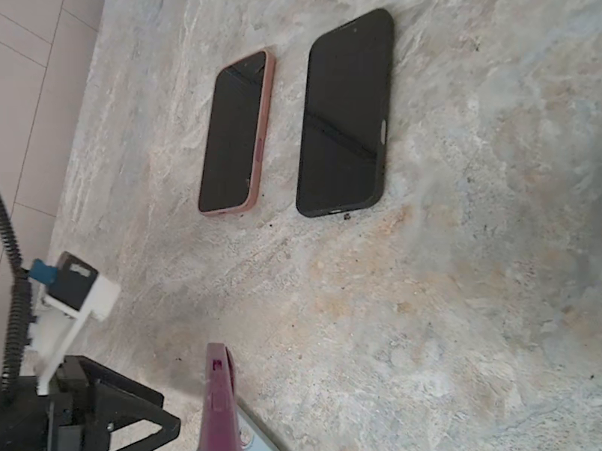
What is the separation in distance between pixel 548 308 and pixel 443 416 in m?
0.082

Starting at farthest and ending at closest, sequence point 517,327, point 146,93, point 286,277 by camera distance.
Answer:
point 146,93 → point 286,277 → point 517,327

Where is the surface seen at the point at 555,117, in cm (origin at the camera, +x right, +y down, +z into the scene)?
(14.4, -5.6, 34.3)

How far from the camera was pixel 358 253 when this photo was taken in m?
0.391

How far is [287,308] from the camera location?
0.413m

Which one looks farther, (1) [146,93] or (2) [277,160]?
(1) [146,93]

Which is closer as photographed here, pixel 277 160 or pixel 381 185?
pixel 381 185

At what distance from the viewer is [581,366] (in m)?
0.291

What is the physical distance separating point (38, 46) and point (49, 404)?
65.3 centimetres

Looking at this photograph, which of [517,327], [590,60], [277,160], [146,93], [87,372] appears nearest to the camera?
[517,327]

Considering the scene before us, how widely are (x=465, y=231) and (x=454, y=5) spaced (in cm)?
16.0

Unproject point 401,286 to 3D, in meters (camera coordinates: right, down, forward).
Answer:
(0.065, 0.042, 0.363)

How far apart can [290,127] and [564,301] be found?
25.8 centimetres

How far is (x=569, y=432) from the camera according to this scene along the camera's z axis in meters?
0.283

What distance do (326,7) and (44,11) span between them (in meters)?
0.538

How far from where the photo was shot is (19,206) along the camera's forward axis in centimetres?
73.9

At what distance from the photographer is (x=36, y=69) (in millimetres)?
771

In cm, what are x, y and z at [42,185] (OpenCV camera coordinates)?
(-42.2, -6.2, 76.8)

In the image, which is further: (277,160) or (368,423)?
(277,160)

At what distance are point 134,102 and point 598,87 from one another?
0.513m

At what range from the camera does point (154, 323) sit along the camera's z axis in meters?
0.509

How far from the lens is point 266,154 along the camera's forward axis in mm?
481

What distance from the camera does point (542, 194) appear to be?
0.332 meters
